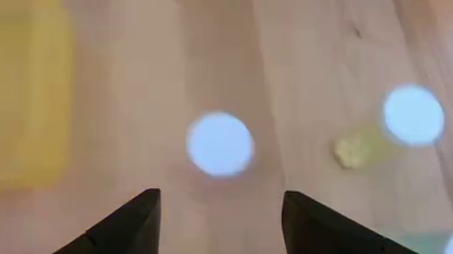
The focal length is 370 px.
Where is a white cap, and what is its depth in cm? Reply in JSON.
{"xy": [411, 106], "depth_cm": 15.6}
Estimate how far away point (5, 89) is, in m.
0.217
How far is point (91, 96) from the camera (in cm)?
21.9
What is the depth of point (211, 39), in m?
0.232
